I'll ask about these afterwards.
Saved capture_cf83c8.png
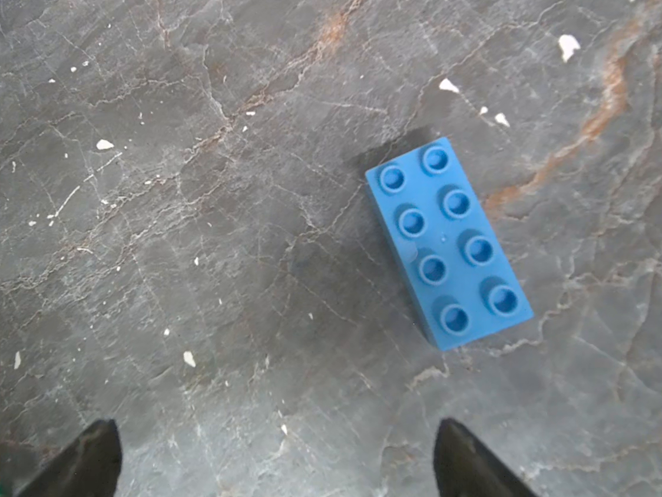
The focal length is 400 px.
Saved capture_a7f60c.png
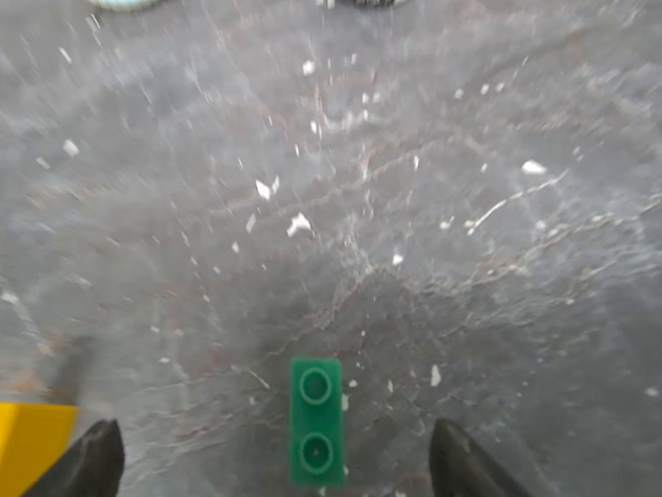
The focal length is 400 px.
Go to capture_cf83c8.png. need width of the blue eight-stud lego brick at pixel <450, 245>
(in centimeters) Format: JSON {"answer_cm": 3.3}
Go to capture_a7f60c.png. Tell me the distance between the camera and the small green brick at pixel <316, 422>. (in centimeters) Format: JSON {"answer_cm": 11.5}
